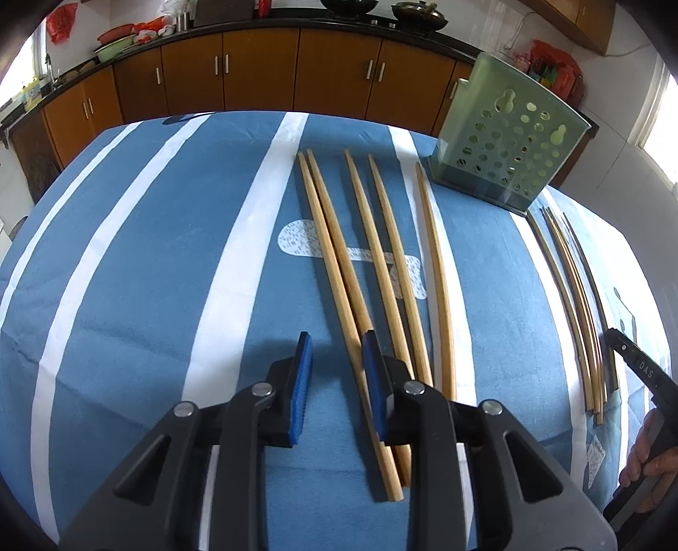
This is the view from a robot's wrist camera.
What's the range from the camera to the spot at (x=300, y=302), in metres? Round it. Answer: It's roughly 0.14 metres from the lens.
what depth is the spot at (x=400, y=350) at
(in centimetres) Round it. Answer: The camera is 13 centimetres from the spot at (x=400, y=350).
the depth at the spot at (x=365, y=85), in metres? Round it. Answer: 1.00 metres.
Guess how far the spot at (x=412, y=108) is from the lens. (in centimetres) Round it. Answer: Its depth is about 108 centimetres.
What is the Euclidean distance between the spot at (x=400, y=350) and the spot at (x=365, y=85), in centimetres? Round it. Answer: Close to 129 centimetres.
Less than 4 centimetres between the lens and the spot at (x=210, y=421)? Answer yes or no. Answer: no
